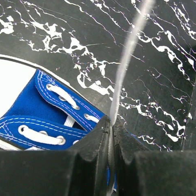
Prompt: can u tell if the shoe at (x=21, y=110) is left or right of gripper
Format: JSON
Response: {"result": "left"}

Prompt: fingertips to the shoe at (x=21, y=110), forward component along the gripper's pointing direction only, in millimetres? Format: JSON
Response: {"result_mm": 11}

